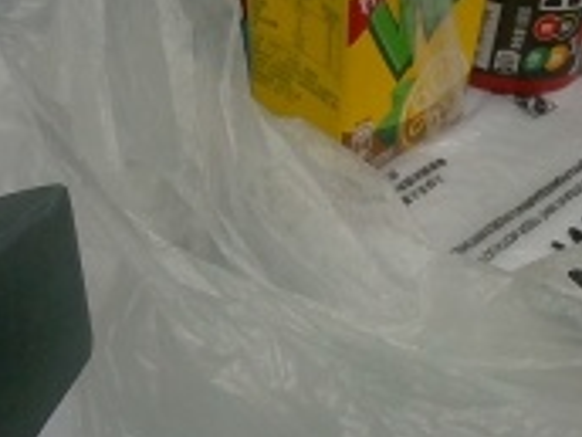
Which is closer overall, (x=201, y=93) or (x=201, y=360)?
(x=201, y=360)

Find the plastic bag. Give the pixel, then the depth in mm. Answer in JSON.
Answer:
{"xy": [346, 391], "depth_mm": 110}

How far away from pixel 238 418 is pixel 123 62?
0.085 meters

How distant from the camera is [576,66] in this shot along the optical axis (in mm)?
271

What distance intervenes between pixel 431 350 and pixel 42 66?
0.085 meters

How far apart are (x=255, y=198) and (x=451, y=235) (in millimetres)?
92

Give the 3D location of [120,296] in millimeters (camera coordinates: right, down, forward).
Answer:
(-25, 12, 115)

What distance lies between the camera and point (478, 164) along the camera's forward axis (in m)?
0.242

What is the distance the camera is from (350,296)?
14.3 centimetres

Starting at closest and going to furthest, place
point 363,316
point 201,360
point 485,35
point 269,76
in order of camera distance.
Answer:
point 201,360
point 363,316
point 269,76
point 485,35

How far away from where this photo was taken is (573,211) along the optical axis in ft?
0.741

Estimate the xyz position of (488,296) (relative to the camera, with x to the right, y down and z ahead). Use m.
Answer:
(0.037, 0.014, 0.132)

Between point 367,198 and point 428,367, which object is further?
point 367,198

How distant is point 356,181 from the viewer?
0.535 ft

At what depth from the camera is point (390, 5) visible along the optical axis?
0.649 ft

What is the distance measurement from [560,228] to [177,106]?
12.8 cm

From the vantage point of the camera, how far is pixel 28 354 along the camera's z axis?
77mm

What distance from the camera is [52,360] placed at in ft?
0.267
